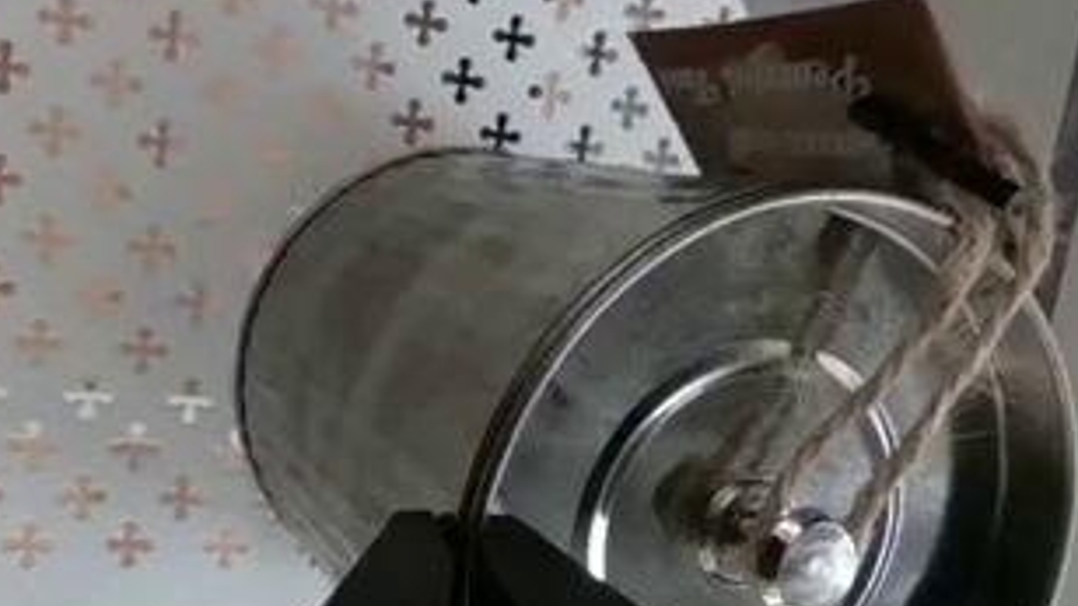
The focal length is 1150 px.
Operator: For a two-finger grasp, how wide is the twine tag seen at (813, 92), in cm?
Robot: 1.9 centimeters
